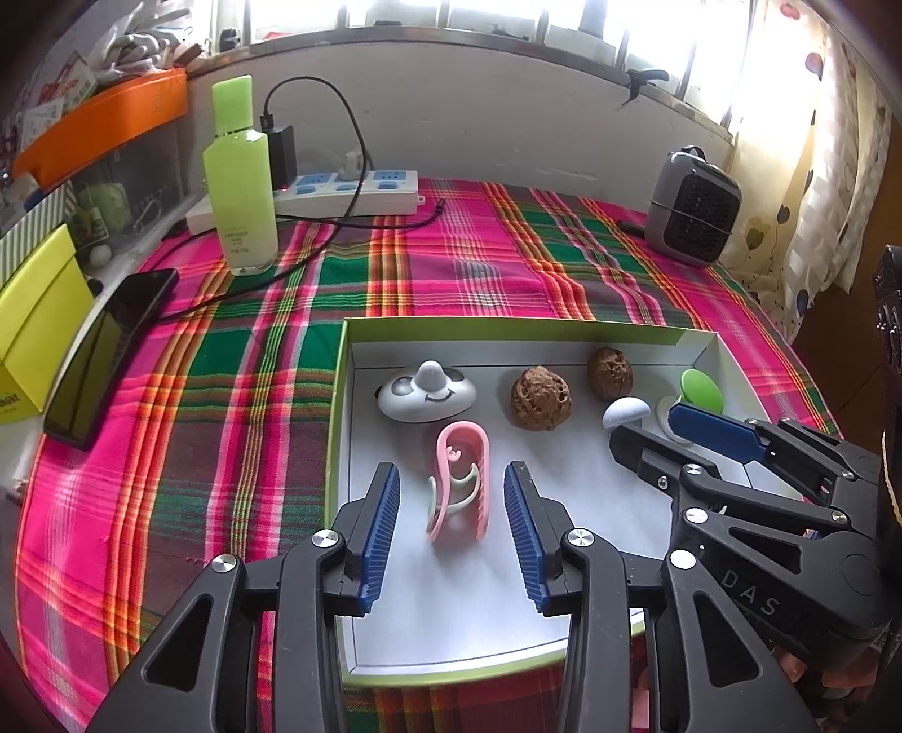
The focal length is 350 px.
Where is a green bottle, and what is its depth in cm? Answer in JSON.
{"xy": [236, 161], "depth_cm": 16.2}
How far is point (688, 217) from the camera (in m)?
0.291
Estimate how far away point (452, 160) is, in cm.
43.8
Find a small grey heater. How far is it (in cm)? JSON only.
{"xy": [693, 210], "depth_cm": 28.3}
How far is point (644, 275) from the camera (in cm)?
29.7
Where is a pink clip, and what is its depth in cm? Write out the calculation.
Pixel: (465, 433)
Edges: (429, 480), (487, 483)
Span in the image = sqrt((487 - 429)**2 + (483 - 480)**2) = 58 px
Real span ~ 2.3 cm
Depth = focal length * real span / span in the image = 350 * 2.3 / 58 = 13.9 cm
